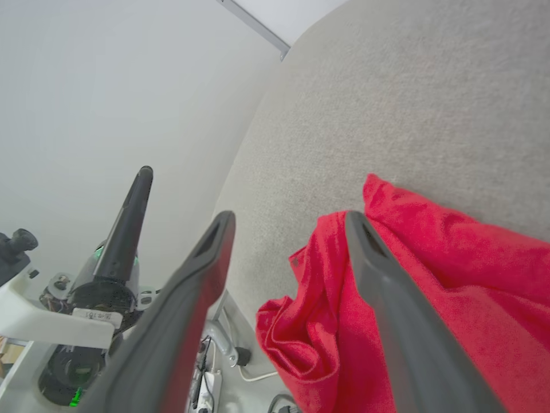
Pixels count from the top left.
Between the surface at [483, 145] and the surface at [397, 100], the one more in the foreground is the surface at [483, 145].
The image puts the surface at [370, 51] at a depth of 30.2 centimetres.
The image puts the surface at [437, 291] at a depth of 14.3 centimetres.
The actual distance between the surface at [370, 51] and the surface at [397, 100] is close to 10.0 centimetres.
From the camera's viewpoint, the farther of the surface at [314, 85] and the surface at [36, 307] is the surface at [314, 85].
